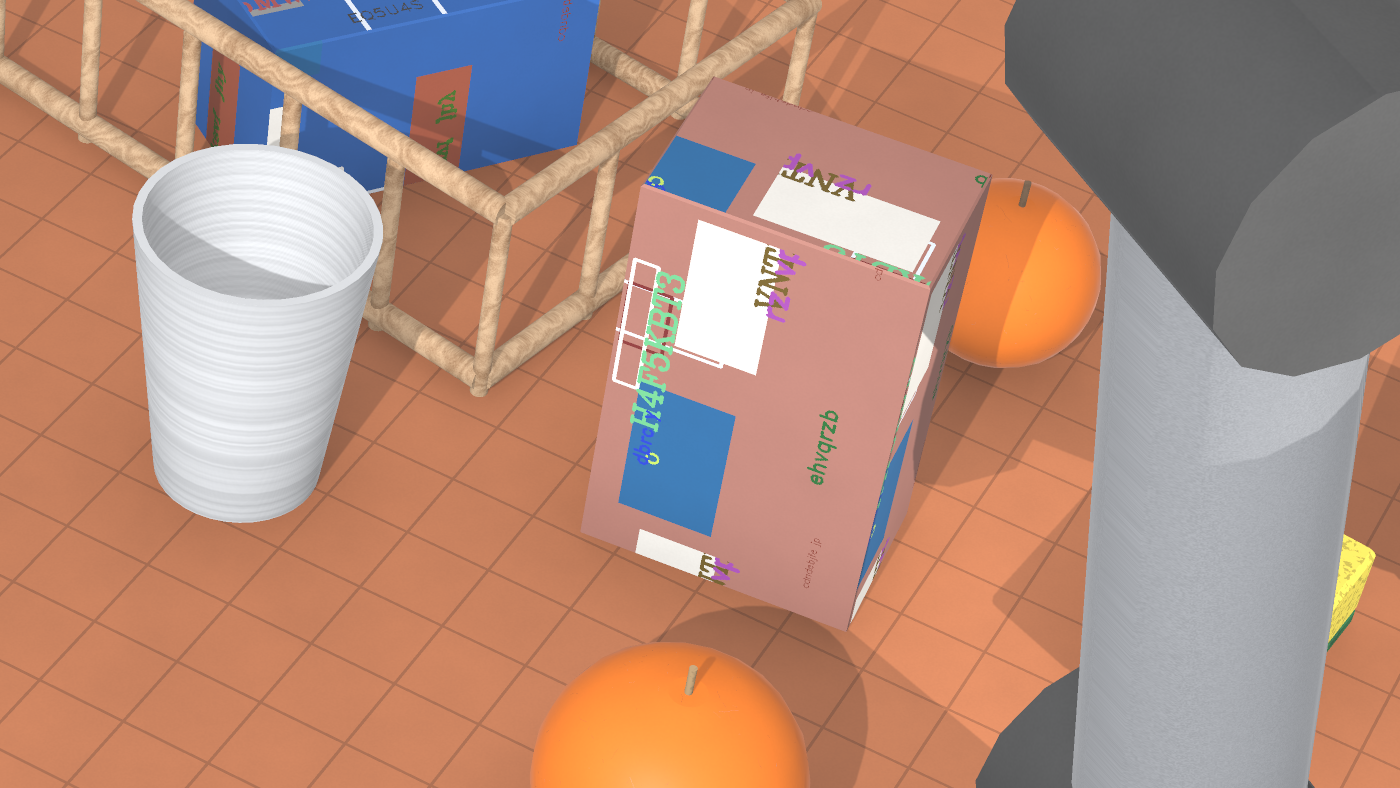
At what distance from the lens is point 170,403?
48.22 inches

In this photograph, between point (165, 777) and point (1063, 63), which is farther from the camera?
point (165, 777)

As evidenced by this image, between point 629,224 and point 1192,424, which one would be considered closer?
point 1192,424

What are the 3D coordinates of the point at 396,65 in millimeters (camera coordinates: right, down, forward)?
(-107, -115, 1351)

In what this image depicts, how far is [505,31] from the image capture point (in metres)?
1.367

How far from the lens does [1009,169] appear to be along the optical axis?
4.770ft

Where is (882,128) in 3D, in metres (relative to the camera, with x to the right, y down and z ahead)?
(0.069, -0.101, 1.461)

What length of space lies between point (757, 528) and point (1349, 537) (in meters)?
0.200

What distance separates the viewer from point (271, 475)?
1.242 meters

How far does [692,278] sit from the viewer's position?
3.906 ft

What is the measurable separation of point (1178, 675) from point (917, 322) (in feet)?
0.973

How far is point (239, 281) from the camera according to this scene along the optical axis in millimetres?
1261

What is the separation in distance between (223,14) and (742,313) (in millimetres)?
265

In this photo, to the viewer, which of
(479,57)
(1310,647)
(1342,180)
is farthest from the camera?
(479,57)

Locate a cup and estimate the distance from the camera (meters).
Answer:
[245,356], 1.195 meters

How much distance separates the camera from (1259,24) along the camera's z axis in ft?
2.489

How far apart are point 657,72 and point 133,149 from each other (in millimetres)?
212

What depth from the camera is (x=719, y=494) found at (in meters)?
1.242
